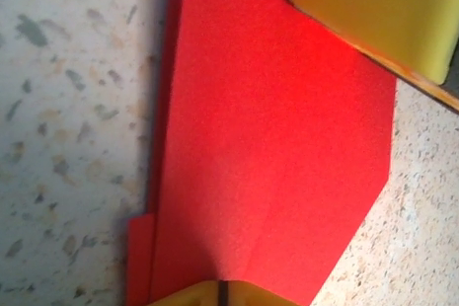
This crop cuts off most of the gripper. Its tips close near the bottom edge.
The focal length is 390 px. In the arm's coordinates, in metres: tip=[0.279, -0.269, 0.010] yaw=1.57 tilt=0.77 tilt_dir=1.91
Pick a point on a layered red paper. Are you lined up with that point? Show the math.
Layered red paper: pixel (274, 115)
Going straight down, the gripper lands at: (214, 298)
Gap right in the image ≈ 0.017 m
Gap up in the image ≈ 0.043 m
Image right, in the arm's axes = (cos(yaw), sin(yaw)) = (cos(1.57), sin(1.57)) = (0.001, 1.000)
Image up, in the arm's axes = (-sin(yaw), cos(yaw)) = (-1.000, 0.001)
Move = gap right × image right + gap up × image up = 0.017 × (0.001, 1.000) + 0.043 × (-1.000, 0.001) = (-0.043, 0.017) m
Goal = tip + move = (0.279, -0.269) + (-0.043, 0.017) = (0.236, -0.252) m
Distance to move = √((-0.043)² + 0.017²) = 0.046 m
Lined up (within 0.02 m)? 0.046 ≥ 0.02, so no
